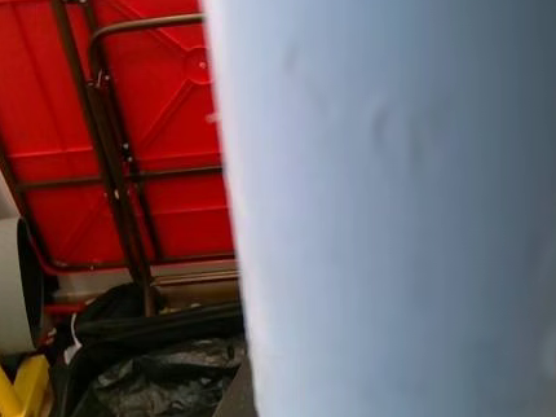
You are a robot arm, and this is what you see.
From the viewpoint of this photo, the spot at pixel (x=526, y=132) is 7 cm away.
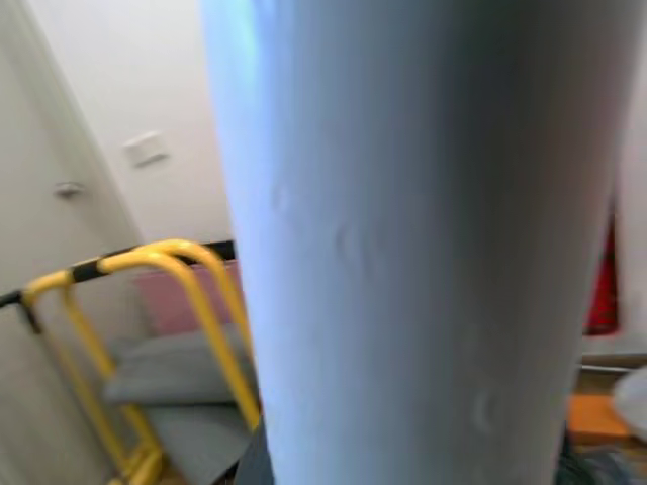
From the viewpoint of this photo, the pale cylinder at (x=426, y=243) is 4 cm away.
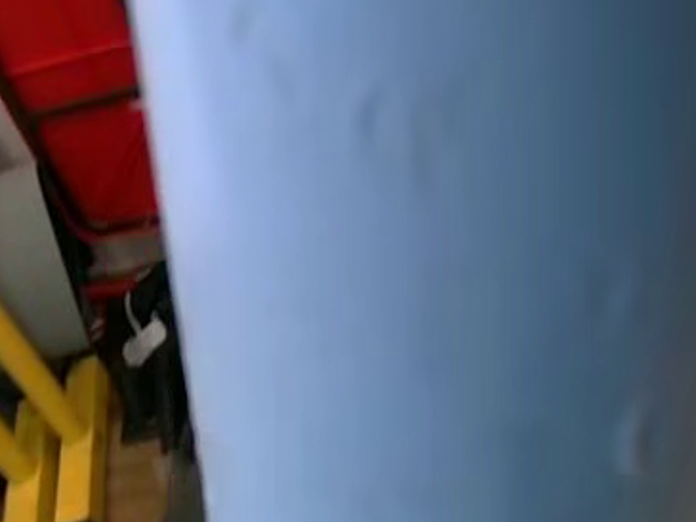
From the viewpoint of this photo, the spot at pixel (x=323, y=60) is 6 cm away.
